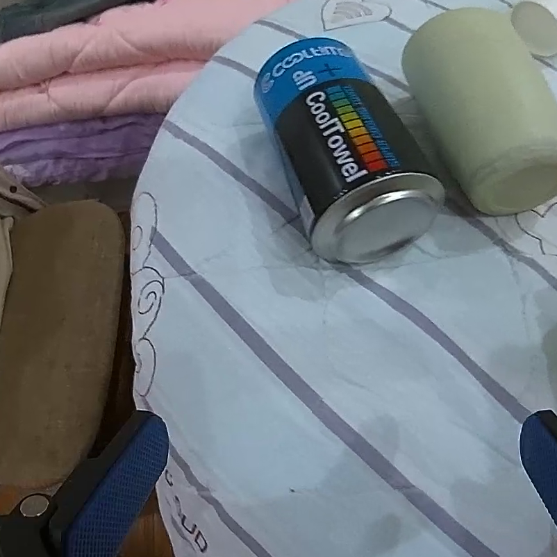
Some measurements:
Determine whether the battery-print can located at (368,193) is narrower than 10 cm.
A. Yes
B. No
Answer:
A.
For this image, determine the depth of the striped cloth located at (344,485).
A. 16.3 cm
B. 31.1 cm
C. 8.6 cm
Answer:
A.
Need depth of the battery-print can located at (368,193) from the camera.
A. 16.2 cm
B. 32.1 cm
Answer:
A.
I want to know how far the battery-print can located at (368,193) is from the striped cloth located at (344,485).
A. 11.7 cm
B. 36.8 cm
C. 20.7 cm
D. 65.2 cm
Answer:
A.
